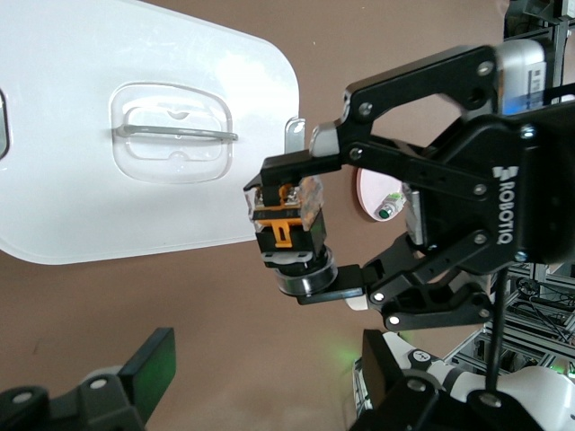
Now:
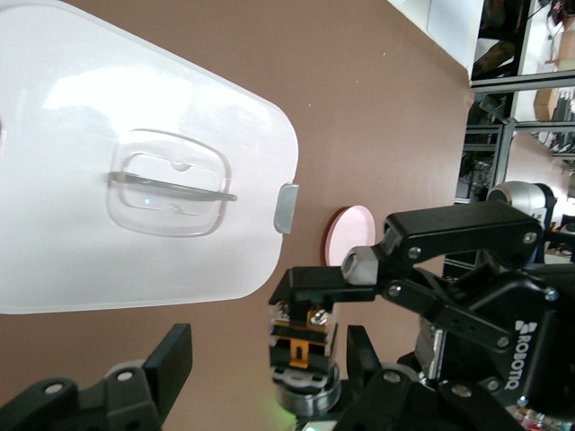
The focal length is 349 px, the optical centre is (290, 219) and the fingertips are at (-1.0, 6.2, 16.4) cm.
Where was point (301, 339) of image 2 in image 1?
[279, 219]
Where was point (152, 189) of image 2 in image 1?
[155, 138]
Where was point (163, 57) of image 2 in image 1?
[137, 8]
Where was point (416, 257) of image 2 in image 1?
[368, 113]
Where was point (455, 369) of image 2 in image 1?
[441, 230]
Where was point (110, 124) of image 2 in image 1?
[102, 82]
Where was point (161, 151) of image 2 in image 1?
[156, 102]
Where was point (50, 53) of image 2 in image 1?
[30, 20]
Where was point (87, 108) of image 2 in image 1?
[76, 69]
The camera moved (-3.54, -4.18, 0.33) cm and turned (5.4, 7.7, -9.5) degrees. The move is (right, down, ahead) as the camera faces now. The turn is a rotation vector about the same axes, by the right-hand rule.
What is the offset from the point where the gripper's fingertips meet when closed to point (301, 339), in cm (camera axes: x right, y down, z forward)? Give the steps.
In image 1: (279, 219)
Lens distortion: small
Without the rotation = (279, 219) rotated by (-5.4, -7.7, 9.5) degrees = (229, 246)
Parallax in y = 246 - 339 = -93 px
Pixels from centre = 246 - 219 = 27 px
Depth = (focal length * move down - pixels from centre * move ahead) / parallax = (349 * (-4.18) - 27 * 0.33) / (-93) = (-1458.82 - 8.91) / (-93) = -1467.73 / (-93) = 15.8 cm
Right of the camera = (x - centre x) * depth / focal length = (301 - 290) * 15.8 / 349 = 0.5 cm
Down from the camera = (y - centre y) * depth / focal length = (339 - 219) * 15.8 / 349 = 5.4 cm
From the fingertips = (right, down, depth) - fingertips = (0.5, 5.4, 15.8) - (-1.0, 6.2, 16.4) = (1.5, -0.8, -0.6) cm
If I closed now, would that point be between the fingertips? yes
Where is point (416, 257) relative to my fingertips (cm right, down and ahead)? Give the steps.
In image 1: (368, 113)
Lens distortion: small
Without the rotation = (368, 113) rotated by (-5.4, -7.7, 9.5) degrees = (332, 160)
Parallax in y = 160 - 257 = -97 px
Pixels from centre = 160 - 219 = -59 px
Depth = (focal length * move down - pixels from centre * move ahead) / parallax = (349 * (-4.18) - (-59) * 0.33) / (-97) = (-1458.82 - (-19.47)) / (-97) = -1439.35 / (-97) = 14.8 cm
Right of the camera = (x - centre x) * depth / focal length = (416 - 290) * 14.8 / 349 = 5.3 cm
Down from the camera = (y - centre y) * depth / focal length = (257 - 219) * 14.8 / 349 = 1.6 cm
From the fingertips = (right, down, depth) - fingertips = (5.3, 1.6, 14.8) - (-1.0, 6.2, 16.4) = (6.3, -4.6, -1.6) cm
If I closed now, would that point be between the fingertips? no
